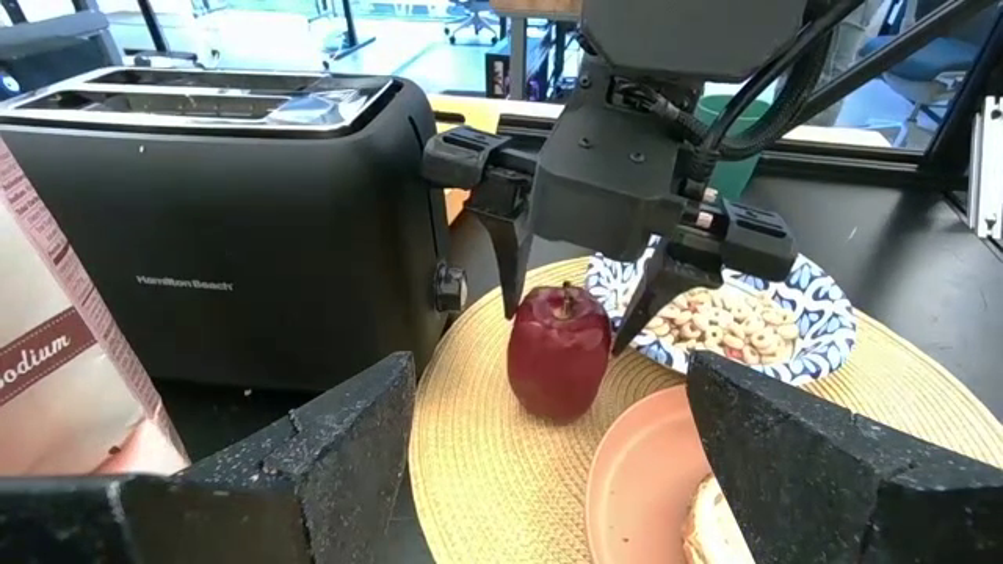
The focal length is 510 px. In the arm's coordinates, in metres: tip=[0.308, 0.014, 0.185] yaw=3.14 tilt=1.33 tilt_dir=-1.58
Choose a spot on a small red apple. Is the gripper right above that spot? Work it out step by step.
Small red apple: at (560, 348)
Where the gripper would land: below the image
Offset right in the image ≈ 0.021 m
Offset up in the image ≈ 0.132 m
Image right, in the arm's axes = (cos(yaw), sin(yaw)) = (cos(3.14), sin(3.14)) = (-1.000, 0.002)
Image up, in the arm's axes = (-sin(yaw), cos(yaw)) = (-0.002, -1.000)
Move = offset right × image right + offset up × image up = 0.021 × (-1.000, 0.002) + 0.132 × (-0.002, -1.000) = (-0.021, -0.132) m
Goal = tip + move = (0.308, 0.014) + (-0.021, -0.132) = (0.287, -0.118) m
Distance to move = √((-0.021)² + (-0.132)²) = 0.134 m
Lined up (within 0.02 m)? 0.134 ≥ 0.02, so no
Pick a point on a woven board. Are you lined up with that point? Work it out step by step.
Woven board: at (472, 423)
Where the gripper would land: below the image
Offset right in the image ≈ -0.028 m
Offset up in the image ≈ 0.140 m
Image right, in the arm's axes = (cos(yaw), sin(yaw)) = (cos(3.14), sin(3.14)) = (-1.000, 0.002)
Image up, in the arm's axes = (-sin(yaw), cos(yaw)) = (-0.002, -1.000)
Move = offset right × image right + offset up × image up = -0.028 × (-1.000, 0.002) + 0.140 × (-0.002, -1.000) = (0.028, -0.140) m
Goal = tip + move = (0.308, 0.014) + (0.028, -0.140) = (0.336, -0.126) m
Distance to move = √(0.028² + (-0.140)²) = 0.143 m
Lined up (within 0.02 m)? 0.143 ≥ 0.02, so no
